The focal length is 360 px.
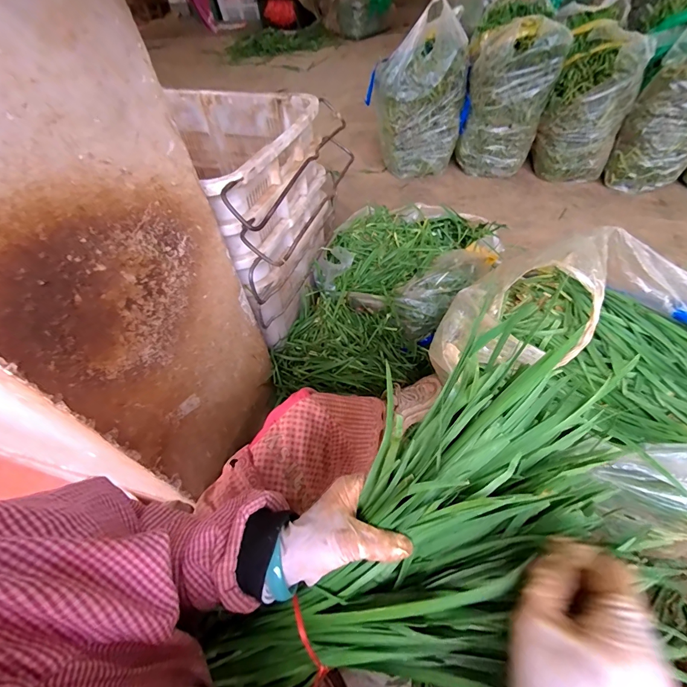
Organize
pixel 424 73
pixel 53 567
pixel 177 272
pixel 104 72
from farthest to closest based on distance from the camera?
pixel 424 73, pixel 177 272, pixel 104 72, pixel 53 567

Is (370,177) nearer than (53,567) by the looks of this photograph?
No

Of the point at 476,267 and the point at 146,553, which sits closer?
the point at 146,553

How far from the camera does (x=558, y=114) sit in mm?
1254

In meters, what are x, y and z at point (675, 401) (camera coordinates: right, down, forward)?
(0.477, 0.081, 0.499)

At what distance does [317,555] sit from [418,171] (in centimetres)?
157.6

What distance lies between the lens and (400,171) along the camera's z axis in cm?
153.1

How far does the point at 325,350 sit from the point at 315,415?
17.65 inches

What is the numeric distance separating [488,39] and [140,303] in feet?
4.902

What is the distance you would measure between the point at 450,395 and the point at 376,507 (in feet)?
0.364

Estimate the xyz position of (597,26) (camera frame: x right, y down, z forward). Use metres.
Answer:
(0.921, -1.153, 1.223)

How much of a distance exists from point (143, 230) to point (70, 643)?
1.432ft

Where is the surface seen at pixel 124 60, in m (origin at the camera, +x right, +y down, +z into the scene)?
(-0.253, -0.328, 0.409)

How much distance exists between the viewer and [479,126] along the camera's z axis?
4.469 feet

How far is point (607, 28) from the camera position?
1201 mm

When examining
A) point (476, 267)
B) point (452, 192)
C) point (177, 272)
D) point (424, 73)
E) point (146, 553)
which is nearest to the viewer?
point (146, 553)

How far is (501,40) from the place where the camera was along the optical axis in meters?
1.176

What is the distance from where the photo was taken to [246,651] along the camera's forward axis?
1.022ft

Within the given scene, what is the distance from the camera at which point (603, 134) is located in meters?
1.249

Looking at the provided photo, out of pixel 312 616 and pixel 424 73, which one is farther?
pixel 424 73

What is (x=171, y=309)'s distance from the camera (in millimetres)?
556

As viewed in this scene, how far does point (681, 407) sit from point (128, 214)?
79.8 centimetres

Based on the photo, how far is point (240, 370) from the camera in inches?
31.25
